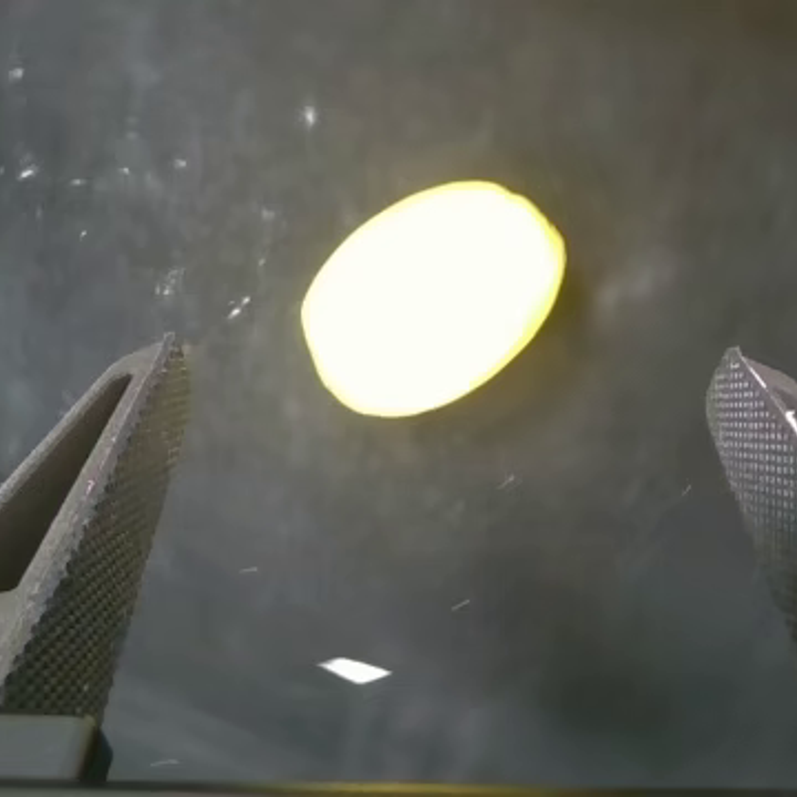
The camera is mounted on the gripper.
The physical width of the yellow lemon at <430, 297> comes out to eight centimetres.
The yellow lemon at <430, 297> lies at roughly twenty-one centimetres from the camera.
